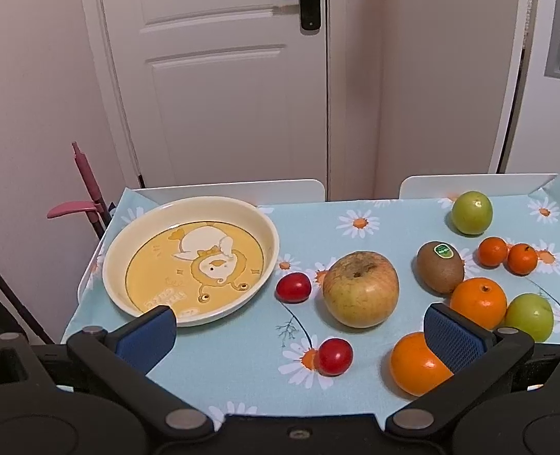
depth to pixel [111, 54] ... 1.18 m
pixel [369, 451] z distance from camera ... 0.05 m
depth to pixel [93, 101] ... 1.21 m
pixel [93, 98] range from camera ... 1.20 m
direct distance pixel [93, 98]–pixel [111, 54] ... 0.17 m
